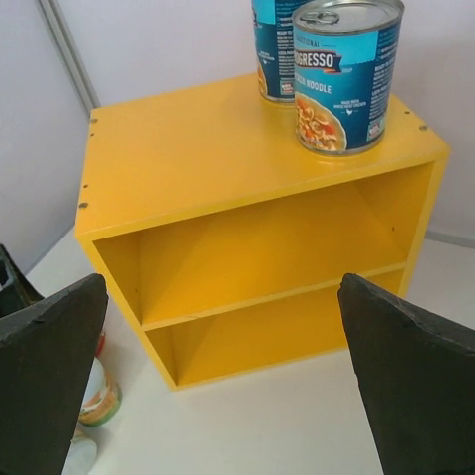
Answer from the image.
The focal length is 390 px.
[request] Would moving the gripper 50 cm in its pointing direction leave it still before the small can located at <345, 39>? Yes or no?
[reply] no
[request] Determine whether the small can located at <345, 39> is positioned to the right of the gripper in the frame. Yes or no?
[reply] yes
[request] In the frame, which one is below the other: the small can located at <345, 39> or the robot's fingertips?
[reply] the robot's fingertips
